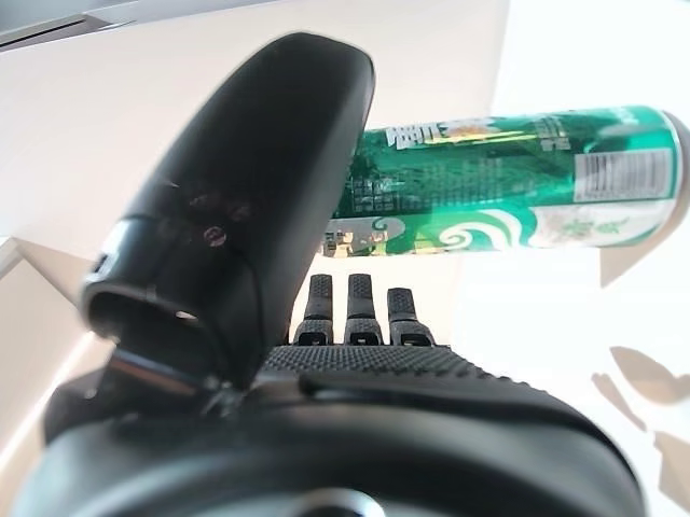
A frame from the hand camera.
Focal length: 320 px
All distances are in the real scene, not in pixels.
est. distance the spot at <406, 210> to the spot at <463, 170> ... 2.7cm
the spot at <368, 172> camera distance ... 13.3cm
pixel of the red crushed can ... No red crushed can in this image
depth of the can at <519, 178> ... 12.9cm
